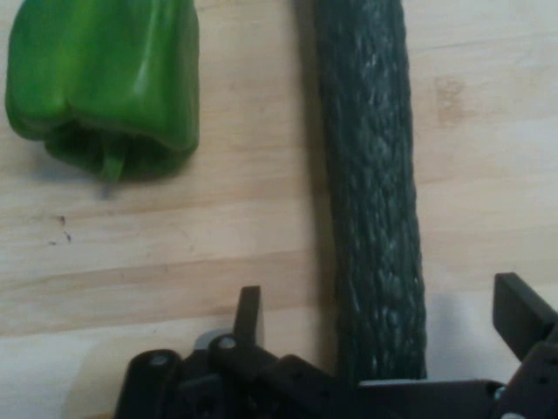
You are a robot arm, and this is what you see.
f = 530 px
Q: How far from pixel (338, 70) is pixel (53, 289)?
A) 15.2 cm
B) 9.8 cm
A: A
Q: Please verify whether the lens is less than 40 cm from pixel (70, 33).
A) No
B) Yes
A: B
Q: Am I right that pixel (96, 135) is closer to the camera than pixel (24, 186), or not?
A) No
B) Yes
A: B
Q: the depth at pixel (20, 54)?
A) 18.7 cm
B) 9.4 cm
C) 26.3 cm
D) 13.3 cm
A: A
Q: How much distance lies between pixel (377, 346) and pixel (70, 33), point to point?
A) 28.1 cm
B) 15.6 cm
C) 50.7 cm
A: B
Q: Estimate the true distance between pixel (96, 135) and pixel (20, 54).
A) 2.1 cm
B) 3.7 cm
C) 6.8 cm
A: B
